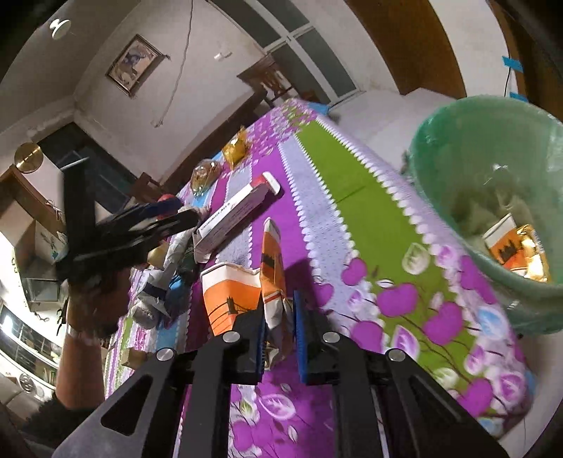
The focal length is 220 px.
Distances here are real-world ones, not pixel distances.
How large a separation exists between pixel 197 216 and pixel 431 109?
1906 millimetres

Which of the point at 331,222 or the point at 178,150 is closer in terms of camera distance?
the point at 331,222

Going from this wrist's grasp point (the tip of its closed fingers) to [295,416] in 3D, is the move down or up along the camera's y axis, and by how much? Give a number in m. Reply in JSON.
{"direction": "down", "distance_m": 0.069}

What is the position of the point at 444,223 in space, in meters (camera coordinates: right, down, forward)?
(0.103, -0.011, 0.108)

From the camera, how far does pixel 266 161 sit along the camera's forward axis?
0.34m

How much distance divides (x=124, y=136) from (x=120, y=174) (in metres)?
0.49

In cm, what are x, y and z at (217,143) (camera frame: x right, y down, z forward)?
(-39.8, -60.2, 120.4)

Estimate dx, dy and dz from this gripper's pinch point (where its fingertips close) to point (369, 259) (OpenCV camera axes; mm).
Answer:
(56, -25, 4)

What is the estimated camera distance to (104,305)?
0.553ft

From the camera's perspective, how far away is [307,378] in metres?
0.06

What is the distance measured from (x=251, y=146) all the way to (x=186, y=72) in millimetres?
2154

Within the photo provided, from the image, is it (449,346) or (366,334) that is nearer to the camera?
(449,346)

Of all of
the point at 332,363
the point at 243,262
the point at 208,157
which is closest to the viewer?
the point at 332,363

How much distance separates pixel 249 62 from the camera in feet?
5.47

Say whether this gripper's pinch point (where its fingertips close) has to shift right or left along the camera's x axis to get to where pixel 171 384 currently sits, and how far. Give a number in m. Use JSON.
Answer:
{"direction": "left", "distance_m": 0.037}

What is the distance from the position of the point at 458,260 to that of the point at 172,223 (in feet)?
0.71

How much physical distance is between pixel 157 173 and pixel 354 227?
288.0cm

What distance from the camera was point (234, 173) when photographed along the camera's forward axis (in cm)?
41.0

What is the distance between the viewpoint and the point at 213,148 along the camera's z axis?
1219 millimetres

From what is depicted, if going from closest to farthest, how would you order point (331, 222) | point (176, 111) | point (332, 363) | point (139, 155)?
point (332, 363), point (331, 222), point (176, 111), point (139, 155)

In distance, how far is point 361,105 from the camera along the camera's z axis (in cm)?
183.5

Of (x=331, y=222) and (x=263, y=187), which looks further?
(x=263, y=187)

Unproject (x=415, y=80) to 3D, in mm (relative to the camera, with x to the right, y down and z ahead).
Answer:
(1300, -1555, 1353)

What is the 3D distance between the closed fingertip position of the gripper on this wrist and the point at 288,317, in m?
0.03

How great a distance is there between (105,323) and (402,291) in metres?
0.29

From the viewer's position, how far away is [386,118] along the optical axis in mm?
1467

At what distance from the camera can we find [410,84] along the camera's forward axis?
1397mm
